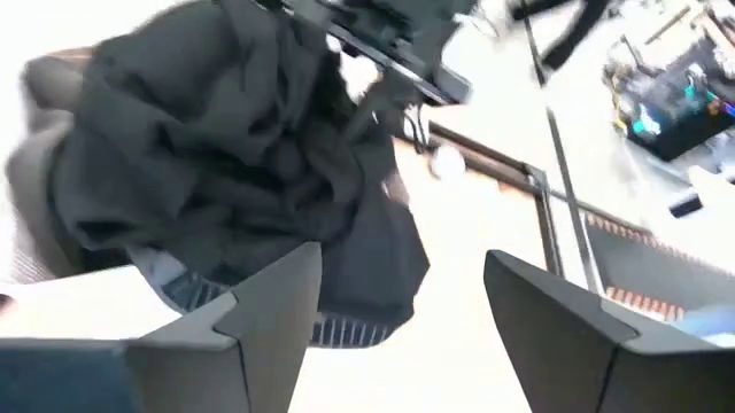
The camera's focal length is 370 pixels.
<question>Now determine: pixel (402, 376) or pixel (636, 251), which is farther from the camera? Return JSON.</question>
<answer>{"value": "pixel (636, 251)"}</answer>
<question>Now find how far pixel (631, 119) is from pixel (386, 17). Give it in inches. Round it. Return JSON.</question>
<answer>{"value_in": 133}</answer>
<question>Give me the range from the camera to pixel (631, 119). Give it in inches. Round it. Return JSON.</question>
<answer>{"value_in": 113}</answer>
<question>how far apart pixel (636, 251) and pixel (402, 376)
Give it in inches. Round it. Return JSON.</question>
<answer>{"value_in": 86}</answer>
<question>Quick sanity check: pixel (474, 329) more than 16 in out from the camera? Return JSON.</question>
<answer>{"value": true}</answer>
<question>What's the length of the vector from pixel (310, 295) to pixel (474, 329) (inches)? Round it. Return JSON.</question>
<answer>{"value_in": 20}</answer>
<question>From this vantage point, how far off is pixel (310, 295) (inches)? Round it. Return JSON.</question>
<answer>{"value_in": 4}</answer>
